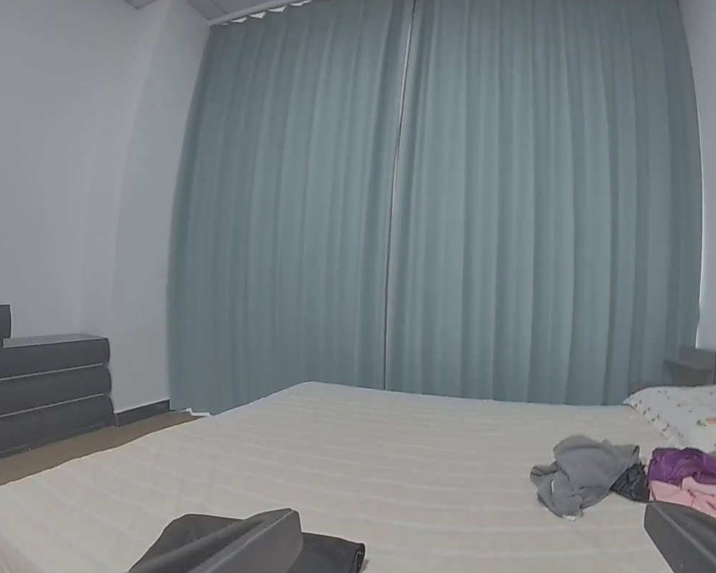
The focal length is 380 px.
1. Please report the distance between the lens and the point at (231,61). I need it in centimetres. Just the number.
265.3
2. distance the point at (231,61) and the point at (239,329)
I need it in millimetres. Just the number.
1928
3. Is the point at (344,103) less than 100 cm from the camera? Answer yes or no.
No.
